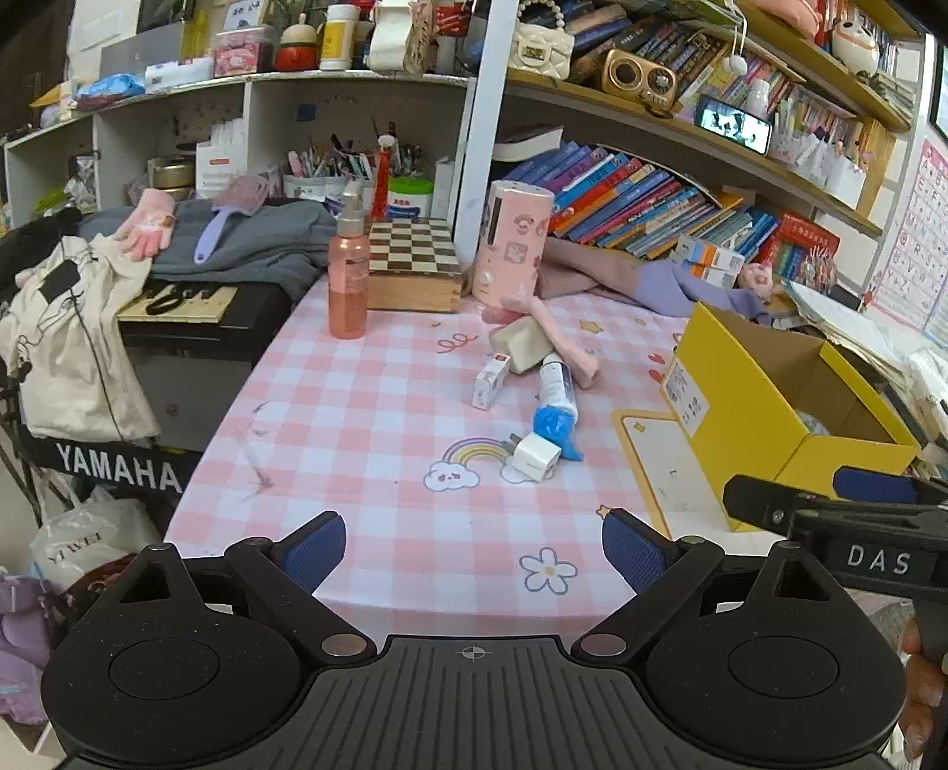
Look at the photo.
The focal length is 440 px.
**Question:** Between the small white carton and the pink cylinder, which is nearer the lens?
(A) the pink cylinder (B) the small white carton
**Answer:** B

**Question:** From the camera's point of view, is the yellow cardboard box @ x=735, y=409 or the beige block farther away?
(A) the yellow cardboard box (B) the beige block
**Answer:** B

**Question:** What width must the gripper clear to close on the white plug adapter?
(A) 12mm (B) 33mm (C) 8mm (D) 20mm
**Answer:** B

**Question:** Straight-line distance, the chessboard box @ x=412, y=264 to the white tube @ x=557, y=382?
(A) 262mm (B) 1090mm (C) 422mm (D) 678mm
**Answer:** A

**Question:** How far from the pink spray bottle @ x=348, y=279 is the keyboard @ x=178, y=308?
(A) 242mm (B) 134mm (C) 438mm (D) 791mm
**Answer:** A

